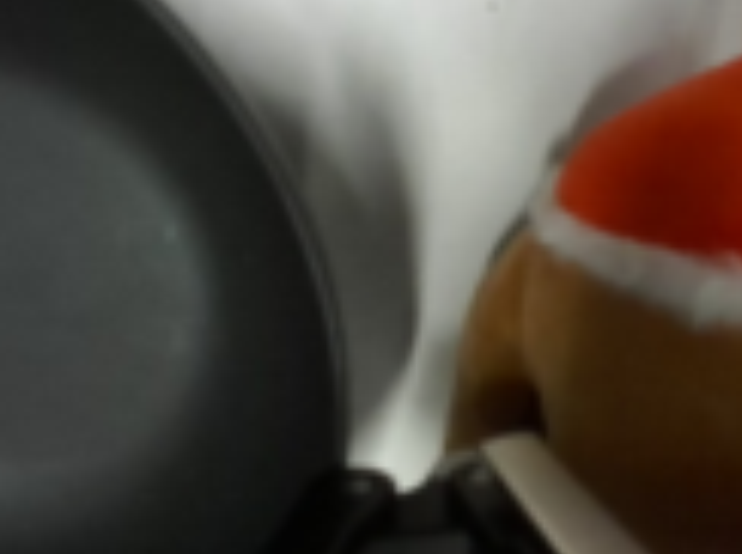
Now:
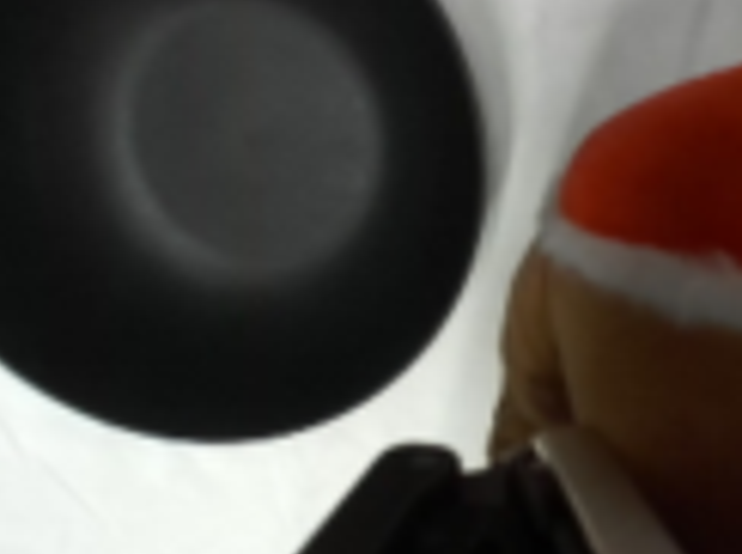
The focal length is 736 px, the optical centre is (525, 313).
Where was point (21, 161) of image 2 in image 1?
out of view
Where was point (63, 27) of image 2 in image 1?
out of view
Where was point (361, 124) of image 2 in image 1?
[176, 261]
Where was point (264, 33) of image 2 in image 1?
[13, 123]
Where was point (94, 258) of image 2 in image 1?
out of view
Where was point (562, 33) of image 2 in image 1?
[484, 126]
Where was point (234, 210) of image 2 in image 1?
out of view
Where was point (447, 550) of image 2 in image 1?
on the gripper
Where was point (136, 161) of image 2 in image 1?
out of view
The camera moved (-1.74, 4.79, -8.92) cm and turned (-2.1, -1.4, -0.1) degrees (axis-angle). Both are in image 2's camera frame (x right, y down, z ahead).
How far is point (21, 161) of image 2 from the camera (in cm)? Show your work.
In image 1: out of view, so can't triangulate
Depth ≈ 23.8 cm
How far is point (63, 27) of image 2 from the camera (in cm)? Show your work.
In image 1: out of view, so can't triangulate
Depth ≈ 22.9 cm
